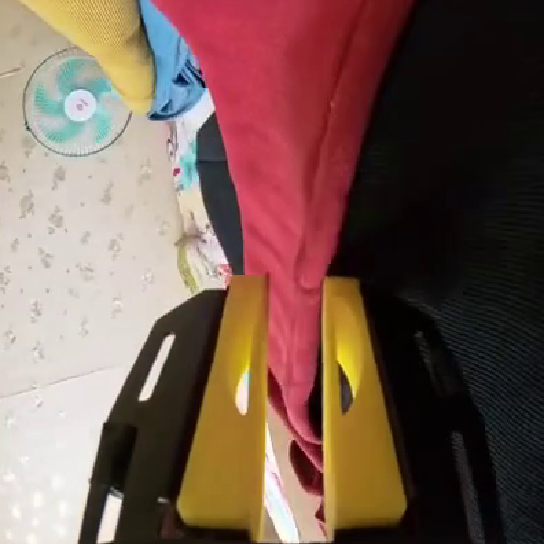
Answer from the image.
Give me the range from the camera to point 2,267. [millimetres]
1490 millimetres

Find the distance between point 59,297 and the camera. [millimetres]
1608 millimetres

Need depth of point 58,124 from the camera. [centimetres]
119.3 centimetres

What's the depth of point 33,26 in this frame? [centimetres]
130.8 centimetres

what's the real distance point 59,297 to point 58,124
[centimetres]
78.5 centimetres

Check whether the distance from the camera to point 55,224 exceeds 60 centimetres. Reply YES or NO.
YES

